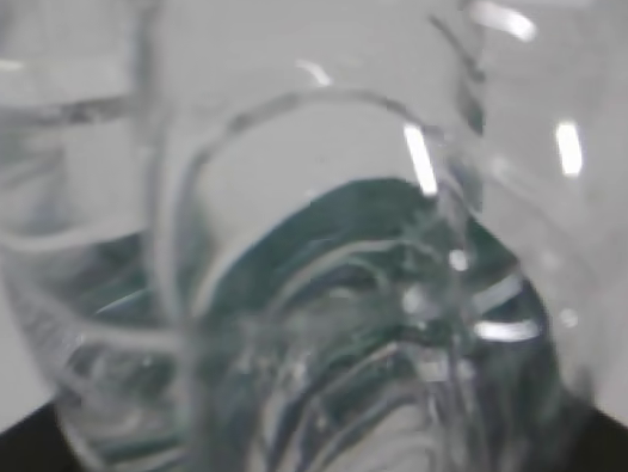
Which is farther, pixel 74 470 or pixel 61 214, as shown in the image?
pixel 61 214

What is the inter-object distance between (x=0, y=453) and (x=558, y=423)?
0.220 ft

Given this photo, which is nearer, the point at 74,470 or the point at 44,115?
the point at 74,470

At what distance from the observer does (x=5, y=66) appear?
29.2cm

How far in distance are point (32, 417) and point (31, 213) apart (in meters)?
0.249

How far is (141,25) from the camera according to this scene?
12.45 inches

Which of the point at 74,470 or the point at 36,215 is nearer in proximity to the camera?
the point at 74,470

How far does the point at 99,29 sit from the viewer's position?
1.020ft

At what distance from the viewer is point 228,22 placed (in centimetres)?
32.1

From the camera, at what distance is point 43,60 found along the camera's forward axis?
301mm

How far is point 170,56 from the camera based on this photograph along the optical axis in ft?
1.038

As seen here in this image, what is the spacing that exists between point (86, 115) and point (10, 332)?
131 mm

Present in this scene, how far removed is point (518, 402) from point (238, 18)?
288 millimetres

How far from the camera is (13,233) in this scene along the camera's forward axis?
0.993 feet

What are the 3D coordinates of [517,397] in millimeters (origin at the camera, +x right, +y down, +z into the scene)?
(28, 22, 83)

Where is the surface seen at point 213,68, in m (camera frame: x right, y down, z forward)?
(-0.055, -0.092, 0.317)

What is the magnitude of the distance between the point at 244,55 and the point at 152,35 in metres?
0.051

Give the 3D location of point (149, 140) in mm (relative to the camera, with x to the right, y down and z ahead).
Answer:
(-86, -50, 303)

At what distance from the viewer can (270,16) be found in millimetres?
322

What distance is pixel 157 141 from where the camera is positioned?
0.993 ft
